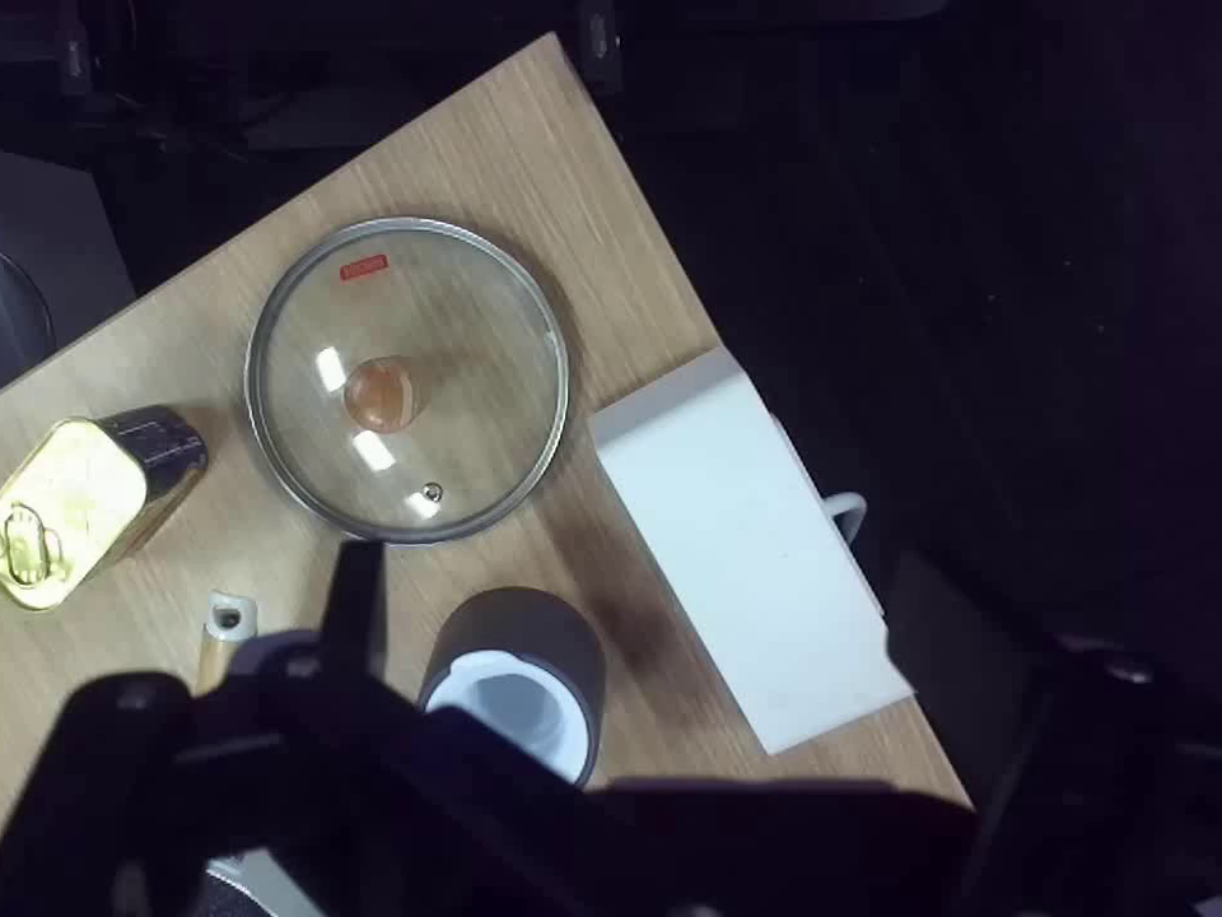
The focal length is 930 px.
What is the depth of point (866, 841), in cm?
8.9
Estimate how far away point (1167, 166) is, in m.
1.057
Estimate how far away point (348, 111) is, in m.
1.072
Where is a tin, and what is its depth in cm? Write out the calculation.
Position in the image: (101, 482)
Edges: (5, 592), (167, 407)
Size in the image = √((167 − 5)² + (592 − 407)²) = 246 px
Physical size ≈ 12.1 cm
Distance from the camera = focal length × physical size / size in the image = 930 × 12.1 / 246 = 45.7 cm
